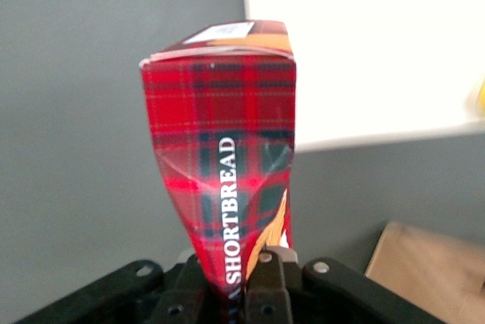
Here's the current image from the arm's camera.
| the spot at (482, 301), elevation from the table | 0.147 m |
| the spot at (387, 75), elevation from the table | 0.000 m |
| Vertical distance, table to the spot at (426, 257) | 0.061 m |
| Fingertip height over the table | 0.310 m |
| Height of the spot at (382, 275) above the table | 0.027 m |
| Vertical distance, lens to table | 0.457 m |
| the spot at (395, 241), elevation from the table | 0.018 m |
